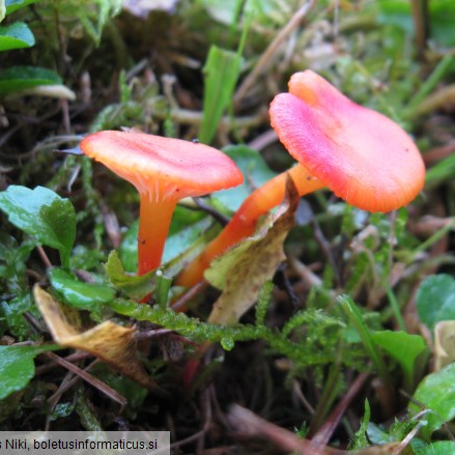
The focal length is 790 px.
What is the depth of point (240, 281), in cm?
11.3
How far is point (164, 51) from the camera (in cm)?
14.6
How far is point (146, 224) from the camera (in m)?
0.107
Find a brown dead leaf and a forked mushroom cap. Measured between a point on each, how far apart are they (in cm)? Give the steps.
Brown dead leaf: pixel (251, 262), depth ≈ 11.3 cm
Forked mushroom cap: pixel (163, 164), depth ≈ 9.6 cm
Offset across the image ≈ 1.7 cm
Depth offset = 11.3 − 9.6 = 1.7 cm
Straight-line distance = √(offset across the image² + depth offset²) = √(1.7² + 1.7²) = 2.4 cm
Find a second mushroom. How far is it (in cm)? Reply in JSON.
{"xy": [325, 160], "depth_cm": 10.3}
